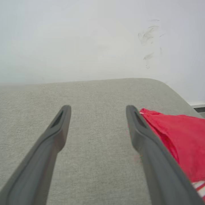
Between point (63, 85) and the garment located at (199, 139), what's closest to the camera? Reply in plain English.
Closer: the garment located at (199, 139)
What distance is point (118, 180) from the camera at? Reply in plain English.
Roughly 207 millimeters.
Which would the camera see as farther away: point (58, 162) or point (71, 35)? Reply in plain English.
Point (71, 35) lies farther out.
Is point (66, 158) more remote from the camera than point (80, 83)?
No
What is the distance between the camera and point (112, 158)? Reply in plain English.
Approximately 233 millimeters.
